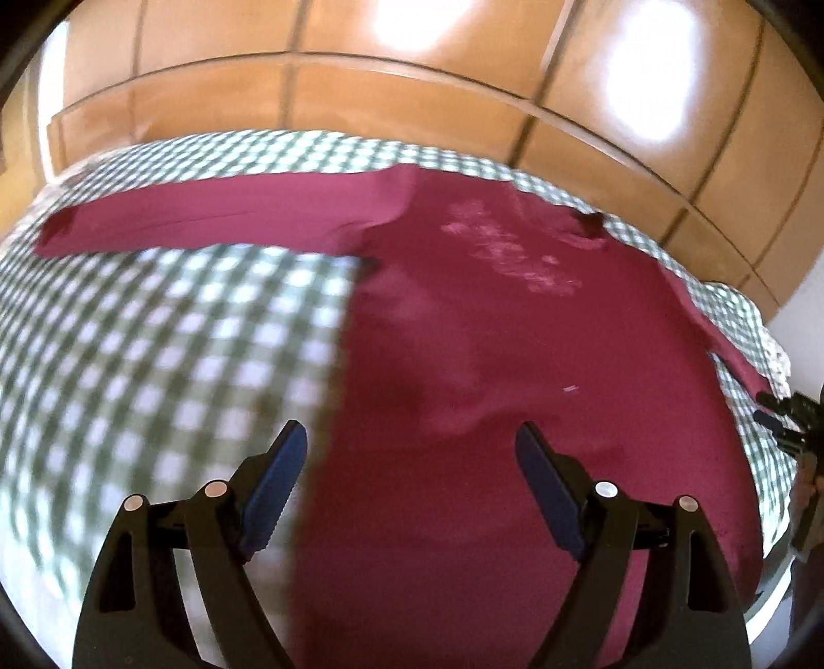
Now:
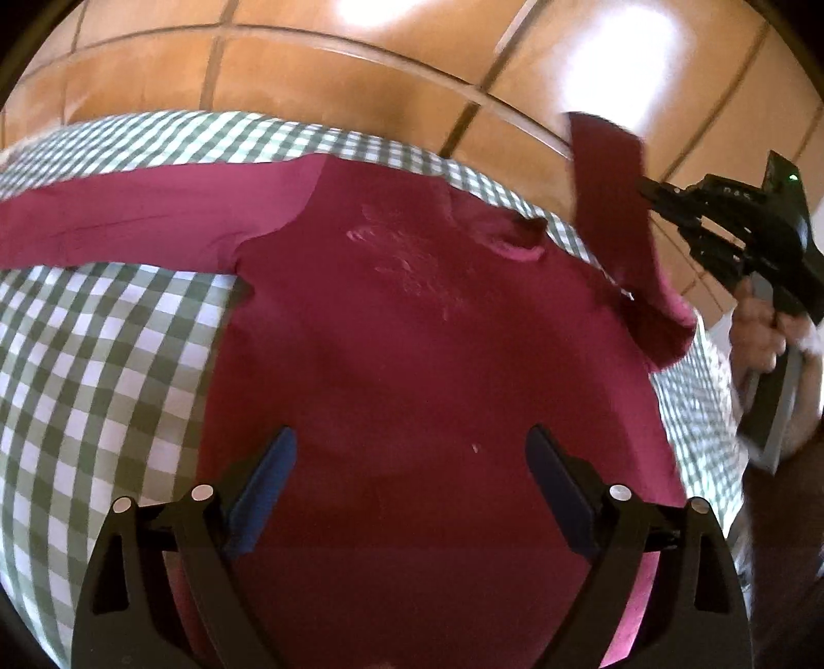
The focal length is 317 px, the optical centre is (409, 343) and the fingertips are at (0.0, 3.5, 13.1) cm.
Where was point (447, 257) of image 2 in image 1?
[528, 247]
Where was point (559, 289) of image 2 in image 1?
[623, 274]
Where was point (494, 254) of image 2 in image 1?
[564, 245]
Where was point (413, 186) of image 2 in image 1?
[489, 190]
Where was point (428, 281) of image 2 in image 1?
[517, 265]
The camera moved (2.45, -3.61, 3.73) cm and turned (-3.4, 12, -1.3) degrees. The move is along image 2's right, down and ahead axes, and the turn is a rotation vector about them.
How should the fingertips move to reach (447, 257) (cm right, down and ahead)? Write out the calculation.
In image 1: (528, 247)
Lens distortion: too large to triangulate
Estimated depth ≈ 24.9 cm
Right of the camera ≈ 3.1 cm
Down from the camera ≈ -7.0 cm
Offset = (right, down, depth) − fingertips = (3.1, -7.0, 24.9) − (0.0, 3.5, 13.1) = (3.1, -10.5, 11.8) cm
Between the fingers? no
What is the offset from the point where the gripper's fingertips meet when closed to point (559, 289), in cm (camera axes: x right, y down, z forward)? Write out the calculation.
In image 1: (623, 274)
Lens distortion: too large to triangulate
Estimated depth ≈ 29.9 cm
Right of the camera ≈ 15.5 cm
Down from the camera ≈ -5.6 cm
Offset = (right, down, depth) − fingertips = (15.5, -5.6, 29.9) − (0.0, 3.5, 13.1) = (15.5, -9.1, 16.8) cm
Between the fingers? no
